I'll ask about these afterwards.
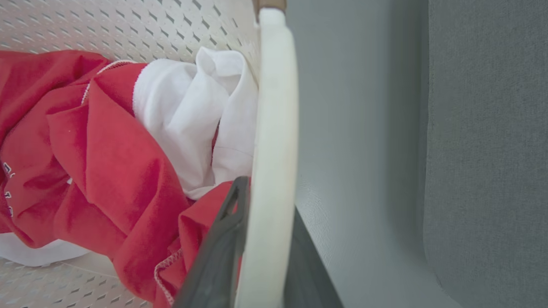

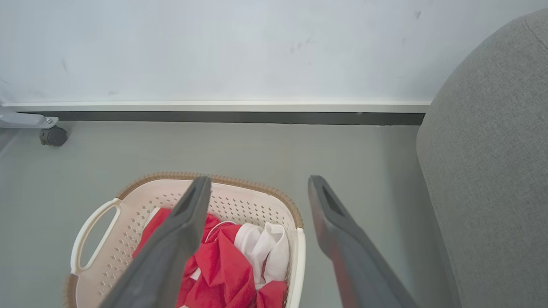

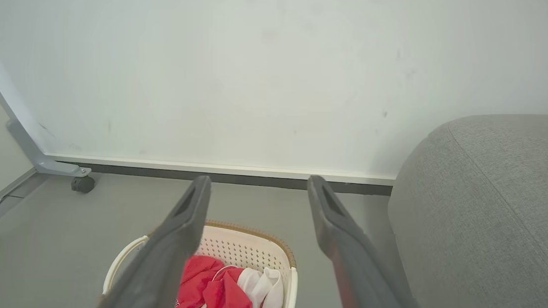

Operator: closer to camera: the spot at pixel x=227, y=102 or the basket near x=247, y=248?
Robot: the basket near x=247, y=248
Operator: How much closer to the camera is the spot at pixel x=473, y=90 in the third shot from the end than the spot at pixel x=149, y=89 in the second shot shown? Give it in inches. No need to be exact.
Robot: 17 in
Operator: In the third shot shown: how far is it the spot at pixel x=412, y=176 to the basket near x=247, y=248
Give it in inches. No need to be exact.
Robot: 13 in
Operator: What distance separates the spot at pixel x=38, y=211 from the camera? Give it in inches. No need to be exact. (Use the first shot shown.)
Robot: 7 in
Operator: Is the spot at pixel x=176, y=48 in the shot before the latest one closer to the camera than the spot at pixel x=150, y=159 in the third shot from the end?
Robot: no
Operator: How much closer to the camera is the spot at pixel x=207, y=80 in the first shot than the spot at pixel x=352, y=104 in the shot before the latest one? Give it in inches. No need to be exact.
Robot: 16 in
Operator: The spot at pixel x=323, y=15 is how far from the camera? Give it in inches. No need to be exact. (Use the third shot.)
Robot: 20 in
